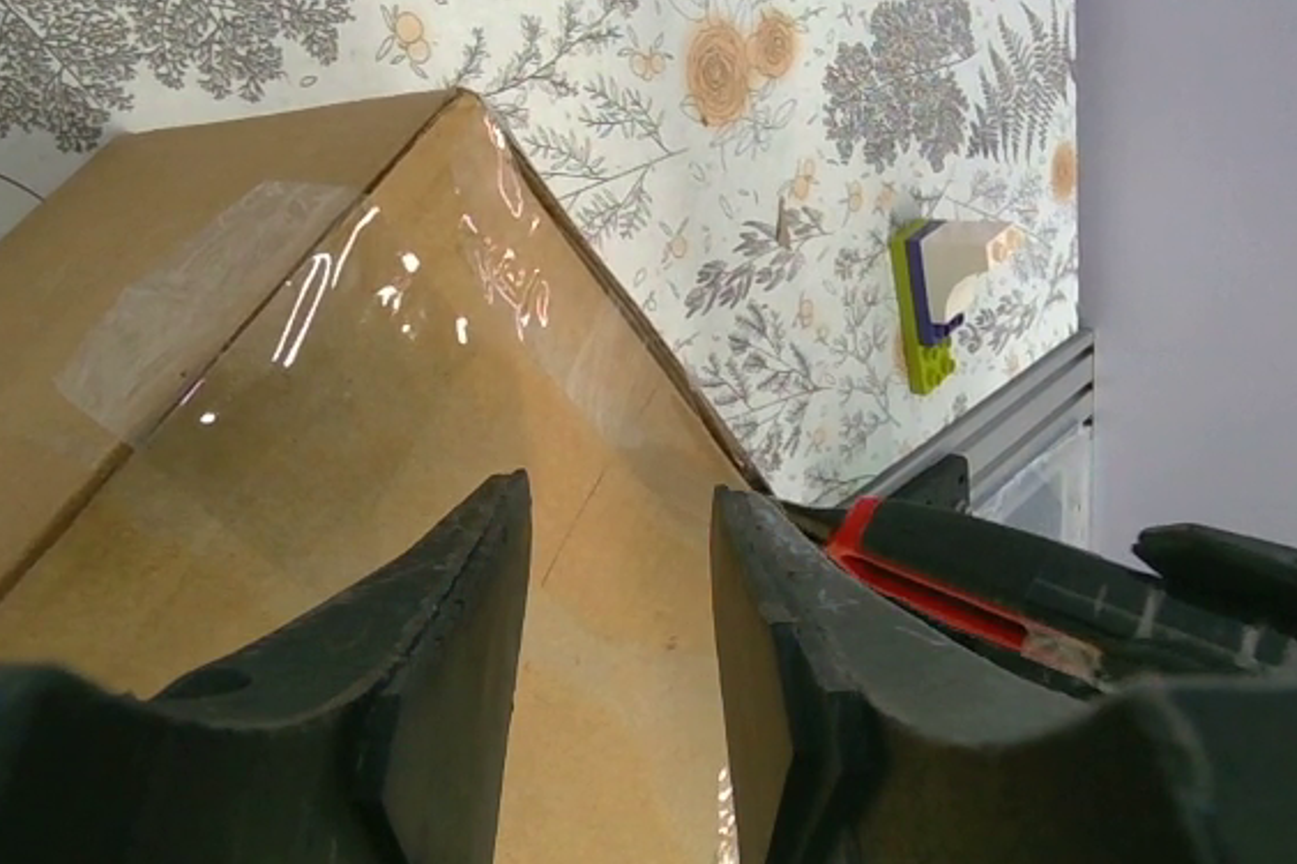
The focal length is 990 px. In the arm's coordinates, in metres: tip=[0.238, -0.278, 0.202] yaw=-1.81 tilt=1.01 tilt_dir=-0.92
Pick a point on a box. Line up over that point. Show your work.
Box: pixel (298, 323)
Spot straight below the gripper: (155, 377)
Error right in the image ≈ -0.036 m (measured parallel to the ground, though from here the point appears right of the landing spot)
Error up in the image ≈ 0.028 m
Image right, in the arm's axes = (cos(yaw), sin(yaw)) = (cos(-1.81), sin(-1.81)) = (-0.237, -0.972)
Image up, in the arm's axes = (-sin(yaw), cos(yaw)) = (0.972, -0.237)
Move = error right × image right + error up × image up = -0.036 × (-0.237, -0.972) + 0.028 × (0.972, -0.237) = (0.036, 0.028) m
Goal = tip + move = (0.238, -0.278) + (0.036, 0.028) = (0.274, -0.250) m
Distance to move = √(0.036² + 0.028²) = 0.046 m
Lined up before moving (within 0.02 m)? 0.046 ≥ 0.02, so no
